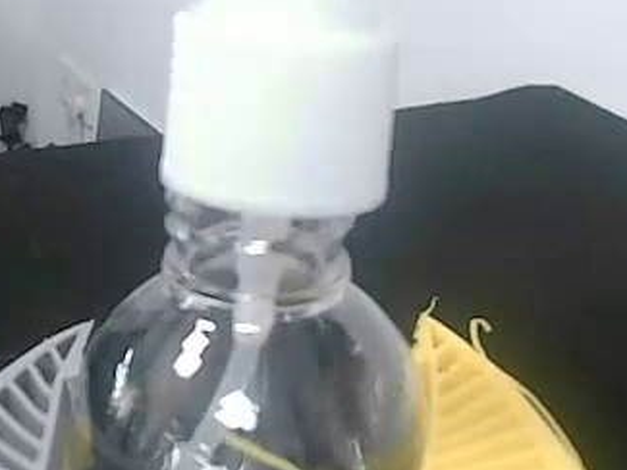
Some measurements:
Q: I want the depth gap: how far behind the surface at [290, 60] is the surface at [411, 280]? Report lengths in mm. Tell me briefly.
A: by 419 mm
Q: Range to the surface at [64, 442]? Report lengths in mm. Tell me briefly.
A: The camera is 103 mm from the surface at [64, 442].
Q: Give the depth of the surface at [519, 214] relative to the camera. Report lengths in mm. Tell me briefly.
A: That's 617 mm.
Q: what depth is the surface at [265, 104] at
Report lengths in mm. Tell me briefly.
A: It's about 93 mm away.
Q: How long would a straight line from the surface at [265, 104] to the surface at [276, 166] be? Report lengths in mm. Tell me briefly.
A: About 7 mm, straight-line.
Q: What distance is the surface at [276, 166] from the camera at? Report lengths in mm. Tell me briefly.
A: Estimated at 95 mm.
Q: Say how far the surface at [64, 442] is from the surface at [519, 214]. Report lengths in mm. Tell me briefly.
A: That's roughly 542 mm.
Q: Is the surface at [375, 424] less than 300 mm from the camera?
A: Yep.
